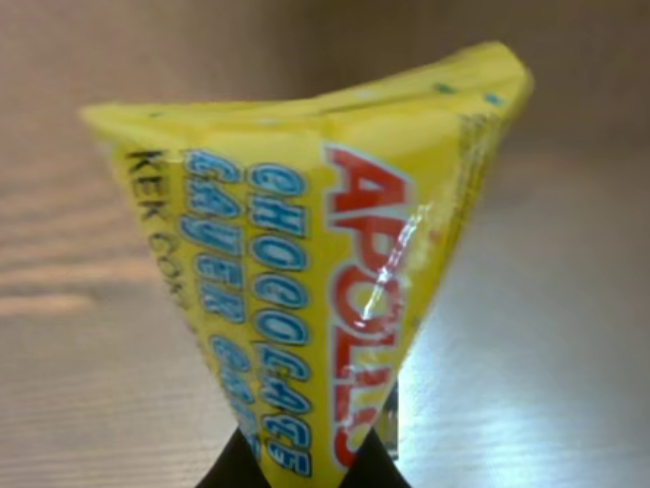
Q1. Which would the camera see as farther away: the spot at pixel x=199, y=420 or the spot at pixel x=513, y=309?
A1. spot at pixel x=199, y=420

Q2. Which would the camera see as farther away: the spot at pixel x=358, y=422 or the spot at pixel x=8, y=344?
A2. spot at pixel x=8, y=344

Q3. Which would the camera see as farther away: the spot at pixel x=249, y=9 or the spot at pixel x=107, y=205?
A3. spot at pixel x=107, y=205

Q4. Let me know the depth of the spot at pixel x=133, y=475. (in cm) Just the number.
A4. 20.6

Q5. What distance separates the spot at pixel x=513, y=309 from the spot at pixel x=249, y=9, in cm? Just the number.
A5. 13.2

